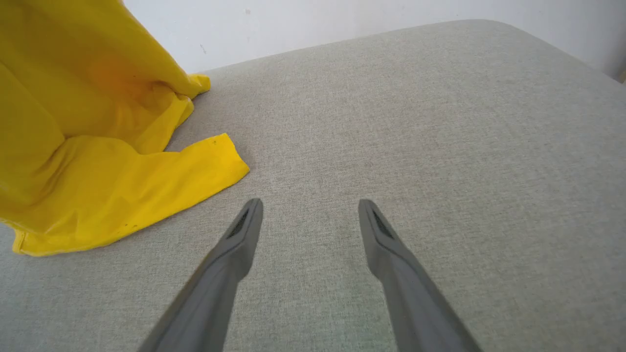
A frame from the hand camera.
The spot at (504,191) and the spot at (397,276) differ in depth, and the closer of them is the spot at (397,276).
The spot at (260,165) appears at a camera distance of 21 centimeters.
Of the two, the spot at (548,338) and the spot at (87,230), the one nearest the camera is the spot at (548,338).
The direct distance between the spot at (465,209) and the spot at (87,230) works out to 27 centimeters.
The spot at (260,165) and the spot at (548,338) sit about 21 centimeters from each other.
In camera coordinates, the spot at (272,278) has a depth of 15 centimeters.
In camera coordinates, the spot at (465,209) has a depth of 16 centimeters.
